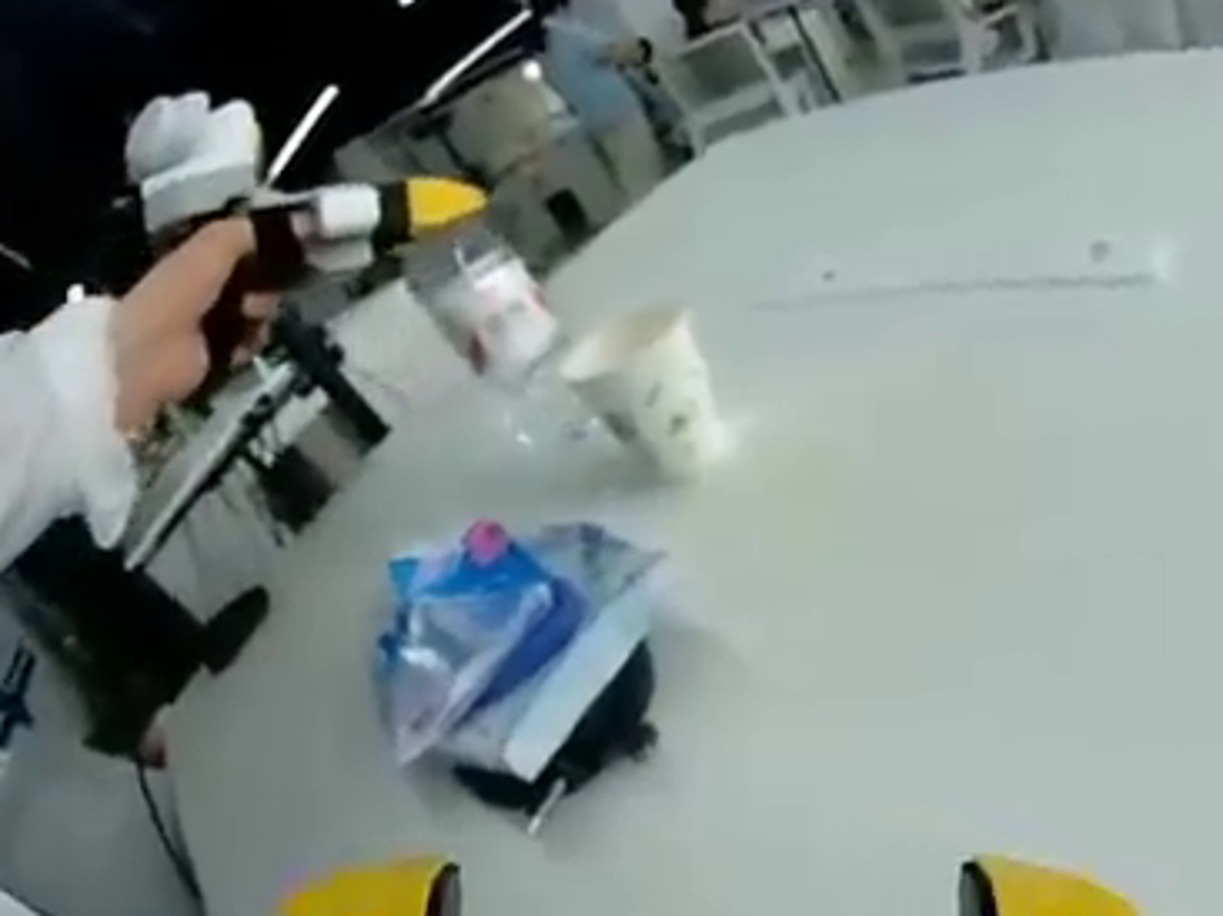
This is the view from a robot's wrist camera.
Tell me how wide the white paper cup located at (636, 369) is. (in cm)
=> 5.8 cm
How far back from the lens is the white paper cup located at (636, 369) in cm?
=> 33.4 cm
